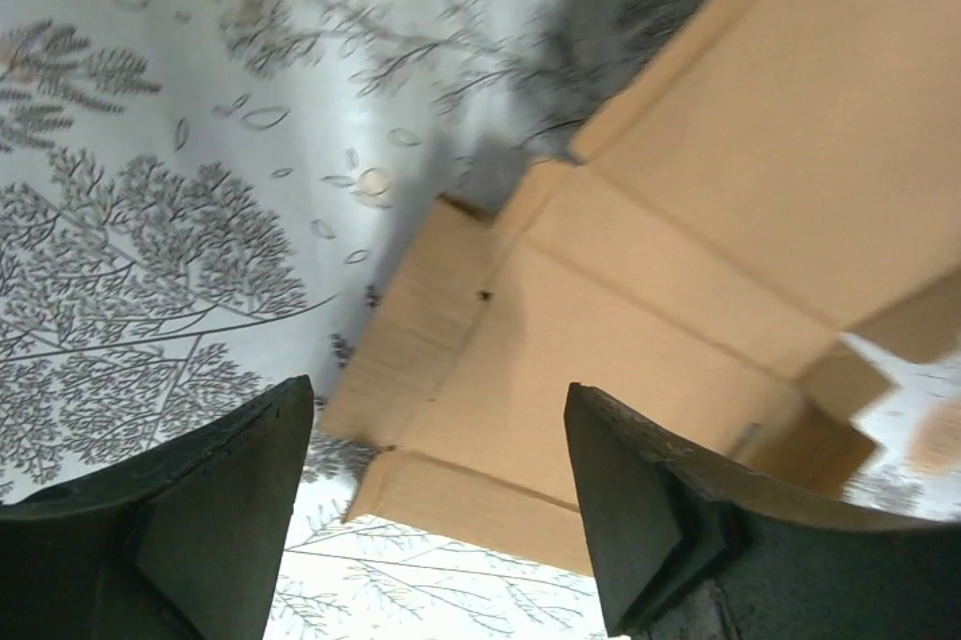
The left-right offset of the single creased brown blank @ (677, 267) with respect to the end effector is 0.074 metres to the right.
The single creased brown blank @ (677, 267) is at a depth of 0.177 metres.
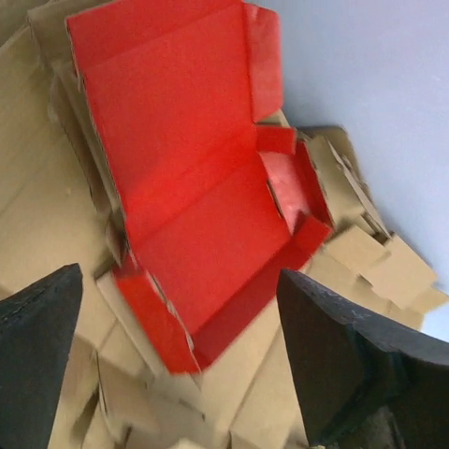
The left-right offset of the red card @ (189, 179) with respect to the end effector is 0.005 metres to the right.
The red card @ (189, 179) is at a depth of 0.249 metres.
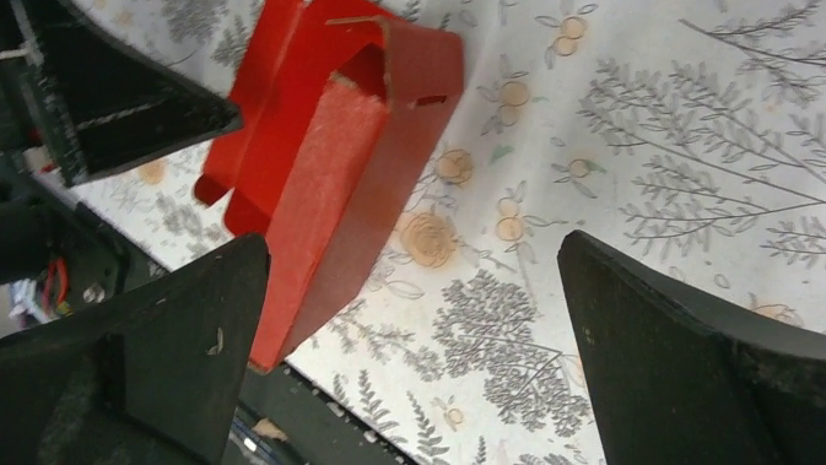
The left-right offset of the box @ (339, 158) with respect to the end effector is 0.025 metres to the left.
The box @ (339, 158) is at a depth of 0.181 metres.
